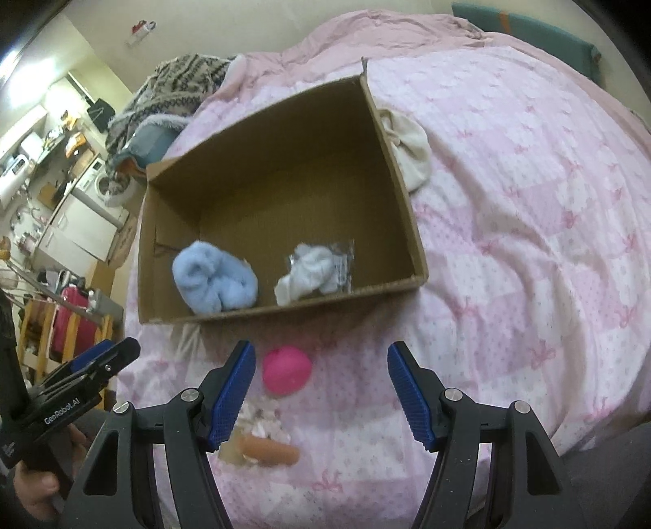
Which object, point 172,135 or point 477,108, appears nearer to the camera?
point 477,108

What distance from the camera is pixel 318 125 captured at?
223 millimetres

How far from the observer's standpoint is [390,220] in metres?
0.243

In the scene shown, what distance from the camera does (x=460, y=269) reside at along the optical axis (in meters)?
0.213

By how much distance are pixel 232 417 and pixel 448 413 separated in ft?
0.253

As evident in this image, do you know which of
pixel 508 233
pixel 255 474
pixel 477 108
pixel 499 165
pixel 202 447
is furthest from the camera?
pixel 477 108

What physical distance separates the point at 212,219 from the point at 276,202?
109 mm

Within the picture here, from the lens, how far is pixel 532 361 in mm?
142

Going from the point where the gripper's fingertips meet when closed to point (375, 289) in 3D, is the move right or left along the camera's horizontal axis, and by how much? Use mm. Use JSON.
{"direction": "right", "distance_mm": 30}

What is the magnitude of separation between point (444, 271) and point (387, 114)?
0.212 m

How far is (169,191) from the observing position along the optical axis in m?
0.279

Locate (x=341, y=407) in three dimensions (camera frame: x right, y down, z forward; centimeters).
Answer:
(1.6, 10.7, 19.5)

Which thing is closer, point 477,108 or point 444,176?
point 444,176

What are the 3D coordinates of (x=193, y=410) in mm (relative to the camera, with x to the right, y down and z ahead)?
(-42, 42, 66)

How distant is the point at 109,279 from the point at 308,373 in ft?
7.713

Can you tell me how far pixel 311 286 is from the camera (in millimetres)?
222

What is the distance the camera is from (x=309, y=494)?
0.482 ft

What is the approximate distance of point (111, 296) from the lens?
1556 millimetres

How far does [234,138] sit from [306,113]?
80 mm

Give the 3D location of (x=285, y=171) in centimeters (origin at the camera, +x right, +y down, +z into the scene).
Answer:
(-4.9, -14.1, 29.6)

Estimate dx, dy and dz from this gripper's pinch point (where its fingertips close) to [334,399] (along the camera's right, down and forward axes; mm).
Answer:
(8, 65, 73)

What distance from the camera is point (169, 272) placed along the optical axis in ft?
0.905

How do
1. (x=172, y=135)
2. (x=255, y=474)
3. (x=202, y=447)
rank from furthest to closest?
1. (x=172, y=135)
2. (x=255, y=474)
3. (x=202, y=447)

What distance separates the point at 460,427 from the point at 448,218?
0.245 meters

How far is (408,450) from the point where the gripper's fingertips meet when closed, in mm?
106

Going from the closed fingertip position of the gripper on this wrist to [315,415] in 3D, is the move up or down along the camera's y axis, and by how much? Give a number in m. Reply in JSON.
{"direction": "down", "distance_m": 0.081}

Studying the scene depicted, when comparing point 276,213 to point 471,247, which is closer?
point 471,247
